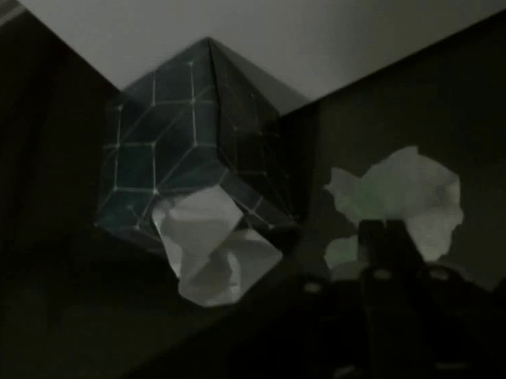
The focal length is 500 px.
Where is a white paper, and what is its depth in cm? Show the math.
Position in the image: (221, 257)
Edge pixels: (163, 200), (246, 291)
Size in the image = sqrt((246 - 163)^2 + (291 - 200)^2) = 123 px
Actual size: about 8.8 cm
Depth = focal length * actual size / size in the image = 500 * 8.8 / 123 = 35.8 cm
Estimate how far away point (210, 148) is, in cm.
33.0
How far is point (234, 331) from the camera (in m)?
0.10
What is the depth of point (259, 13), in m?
0.38
